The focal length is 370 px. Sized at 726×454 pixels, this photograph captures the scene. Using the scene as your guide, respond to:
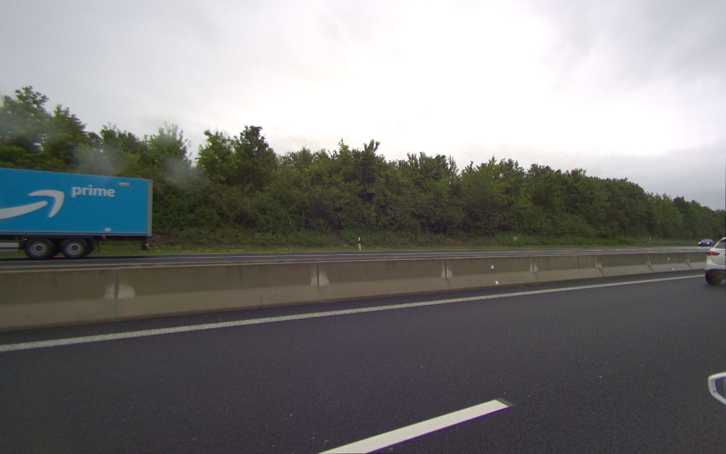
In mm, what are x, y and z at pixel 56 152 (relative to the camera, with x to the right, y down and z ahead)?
(-22292, -5335, 26872)

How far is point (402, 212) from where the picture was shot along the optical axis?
39229 mm

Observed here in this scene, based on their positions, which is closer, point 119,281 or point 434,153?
point 119,281

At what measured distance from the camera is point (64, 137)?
25730 mm

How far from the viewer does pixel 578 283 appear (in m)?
10.8

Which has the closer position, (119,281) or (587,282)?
(119,281)

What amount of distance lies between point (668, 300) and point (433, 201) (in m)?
35.1

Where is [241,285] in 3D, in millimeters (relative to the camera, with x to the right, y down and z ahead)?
(-2347, 1006, 7019)

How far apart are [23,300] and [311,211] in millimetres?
28338

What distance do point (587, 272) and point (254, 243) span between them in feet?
75.7

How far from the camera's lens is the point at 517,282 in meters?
10.6

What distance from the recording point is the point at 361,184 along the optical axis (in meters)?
38.0

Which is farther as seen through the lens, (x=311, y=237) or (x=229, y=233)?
(x=311, y=237)

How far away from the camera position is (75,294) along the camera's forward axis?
573 cm

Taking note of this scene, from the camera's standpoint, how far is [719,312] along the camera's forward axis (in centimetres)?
717

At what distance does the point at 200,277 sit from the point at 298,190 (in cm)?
2704

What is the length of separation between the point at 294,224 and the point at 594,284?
2545cm

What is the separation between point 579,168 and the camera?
227ft

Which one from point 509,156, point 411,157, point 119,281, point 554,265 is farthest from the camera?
point 509,156

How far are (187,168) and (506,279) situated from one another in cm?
2809

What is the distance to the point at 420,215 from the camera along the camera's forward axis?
4088 centimetres

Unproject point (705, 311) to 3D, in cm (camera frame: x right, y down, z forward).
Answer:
(667, 153, 731)

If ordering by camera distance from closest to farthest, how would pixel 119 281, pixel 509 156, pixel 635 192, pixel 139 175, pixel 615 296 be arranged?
pixel 119 281 < pixel 615 296 < pixel 139 175 < pixel 509 156 < pixel 635 192
